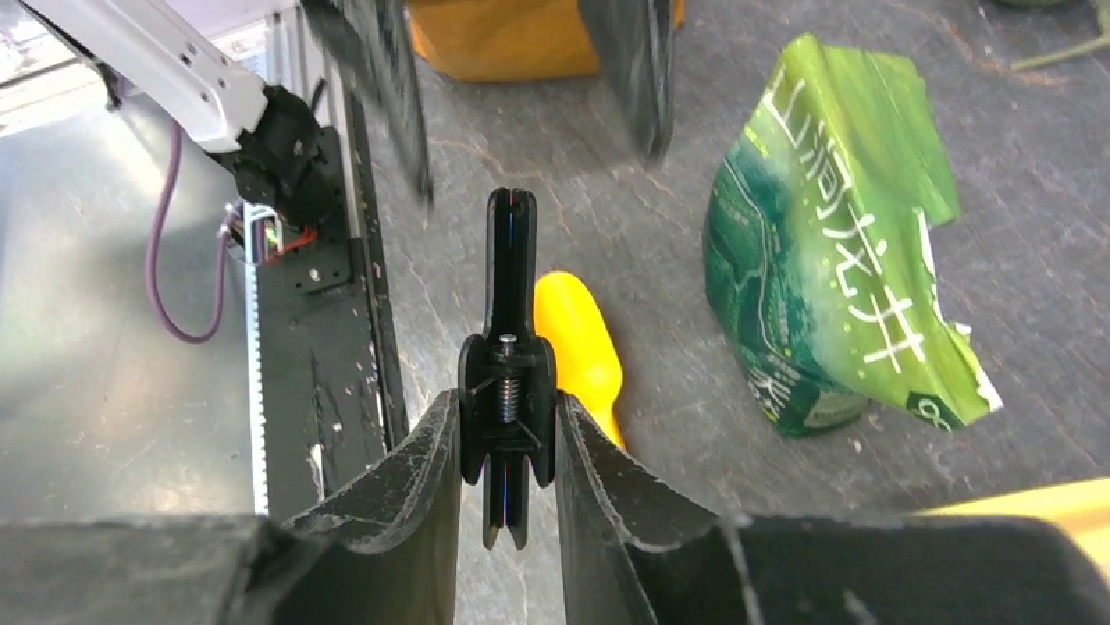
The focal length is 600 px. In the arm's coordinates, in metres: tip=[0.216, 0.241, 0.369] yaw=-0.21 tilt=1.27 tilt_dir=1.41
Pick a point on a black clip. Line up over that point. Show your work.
Black clip: at (505, 361)
Spot straight below the gripper: (509, 406)
Error right in the image ≈ 0.001 m
Error up in the image ≈ 0.008 m
Image right, in the arm's axes = (cos(yaw), sin(yaw)) = (cos(-0.21), sin(-0.21)) = (0.978, -0.208)
Image up, in the arm's axes = (-sin(yaw), cos(yaw)) = (0.208, 0.978)
Move = error right * image right + error up * image up = 0.001 * (0.978, -0.208) + 0.008 * (0.208, 0.978) = (0.003, 0.008) m
Goal = tip + move = (0.216, 0.241) + (0.003, 0.008) = (0.219, 0.249) m
Distance to move = sqrt(0.003^2 + 0.008^2) = 0.009 m
Lined up before the move (within 0.02 m)? 0.009 < 0.02, so yes
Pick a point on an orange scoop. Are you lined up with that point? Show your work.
Orange scoop: at (566, 313)
Spot straight below the gripper: (509, 406)
Error right in the image ≈ -0.004 m
Error up in the image ≈ 0.158 m
Image right, in the arm's axes = (cos(yaw), sin(yaw)) = (cos(-0.21), sin(-0.21)) = (0.978, -0.208)
Image up, in the arm's axes = (-sin(yaw), cos(yaw)) = (0.208, 0.978)
Move = error right * image right + error up * image up = -0.004 * (0.978, -0.208) + 0.158 * (0.208, 0.978) = (0.029, 0.155) m
Goal = tip + move = (0.216, 0.241) + (0.029, 0.155) = (0.245, 0.396) m
Distance to move = sqrt(0.029^2 + 0.155^2) = 0.158 m
Lined up (within 0.02 m)? 0.158 >= 0.02, so no
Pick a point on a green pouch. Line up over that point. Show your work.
Green pouch: at (833, 184)
Spot straight below the gripper: (509, 406)
Error right in the image ≈ 0.159 m
Error up in the image ≈ 0.164 m
Image right, in the arm's axes = (cos(yaw), sin(yaw)) = (cos(-0.21), sin(-0.21)) = (0.978, -0.208)
Image up, in the arm's axes = (-sin(yaw), cos(yaw)) = (0.208, 0.978)
Move = error right * image right + error up * image up = 0.159 * (0.978, -0.208) + 0.164 * (0.208, 0.978) = (0.190, 0.127) m
Goal = tip + move = (0.216, 0.241) + (0.190, 0.127) = (0.406, 0.368) m
Distance to move = sqrt(0.190^2 + 0.127^2) = 0.229 m
Lined up before the move (within 0.02 m)? 0.229 >= 0.02, so no
